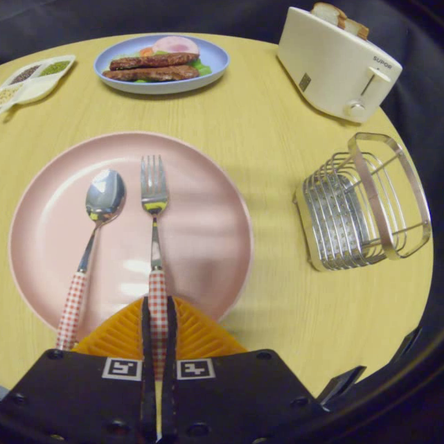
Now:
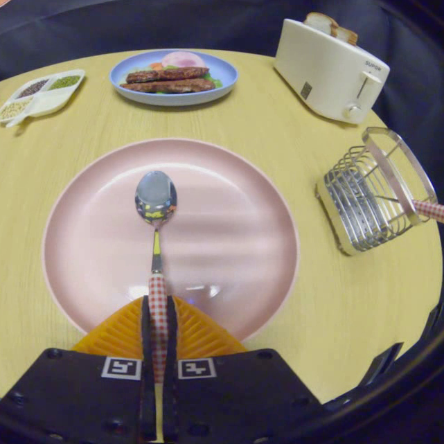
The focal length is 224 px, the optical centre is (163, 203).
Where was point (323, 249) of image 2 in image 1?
[291, 260]
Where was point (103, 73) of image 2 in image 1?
[92, 58]
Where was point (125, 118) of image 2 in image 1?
[103, 107]
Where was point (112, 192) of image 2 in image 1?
[77, 185]
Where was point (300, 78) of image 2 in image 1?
[300, 69]
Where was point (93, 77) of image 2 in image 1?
[83, 62]
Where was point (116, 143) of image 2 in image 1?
[91, 133]
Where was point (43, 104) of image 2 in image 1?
[30, 91]
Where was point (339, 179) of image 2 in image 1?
[320, 185]
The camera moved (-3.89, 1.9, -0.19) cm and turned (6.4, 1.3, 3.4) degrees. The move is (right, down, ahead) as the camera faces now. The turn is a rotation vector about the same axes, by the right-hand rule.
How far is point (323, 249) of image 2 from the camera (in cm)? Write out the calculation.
Match in image 1: (291, 260)
Lens distortion: too large to triangulate
Depth ≈ 16.3 cm
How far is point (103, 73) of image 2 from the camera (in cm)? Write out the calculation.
Match in image 1: (92, 58)
Lens distortion: too large to triangulate
Depth ≈ 34.8 cm
